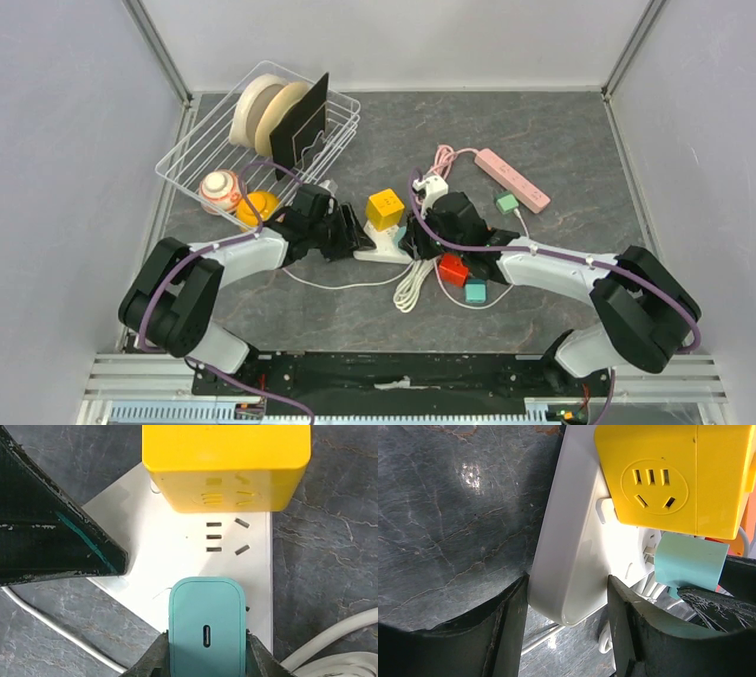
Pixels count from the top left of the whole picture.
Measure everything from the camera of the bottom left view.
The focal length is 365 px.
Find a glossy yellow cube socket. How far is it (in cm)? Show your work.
Pixel: (226, 426)
Endpoints: (142, 441), (311, 441)
Size in the image = 311 - 142 = 169 px
True size ≈ 5.8 cm
Depth = focal length · true size / size in the image = 365 · 5.8 / 169 = 12.5 cm
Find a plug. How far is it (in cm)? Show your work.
Pixel: (207, 619)
Endpoints: (168, 636), (245, 636)
Size in the image = 245 - 168 = 77 px
True size ≈ 2.8 cm
Depth = focal length · true size / size in the image = 365 · 2.8 / 77 = 13.3 cm
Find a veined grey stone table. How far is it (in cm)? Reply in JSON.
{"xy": [365, 528], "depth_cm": 19.5}
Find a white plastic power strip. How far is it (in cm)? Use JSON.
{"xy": [230, 537], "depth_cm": 18.4}
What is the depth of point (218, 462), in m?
0.13
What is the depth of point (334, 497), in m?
0.20
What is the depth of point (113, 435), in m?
0.25
